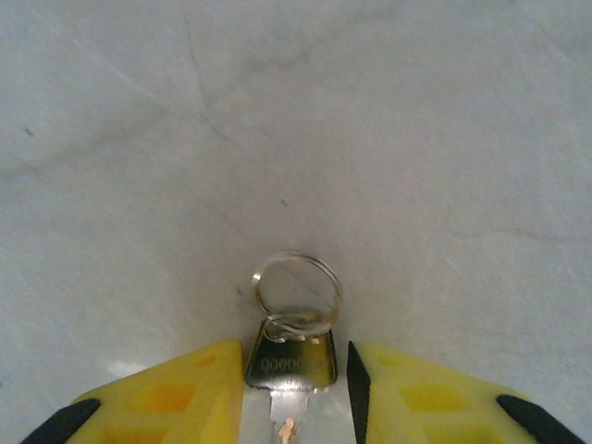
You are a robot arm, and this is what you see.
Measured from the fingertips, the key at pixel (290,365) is six millimetres away.
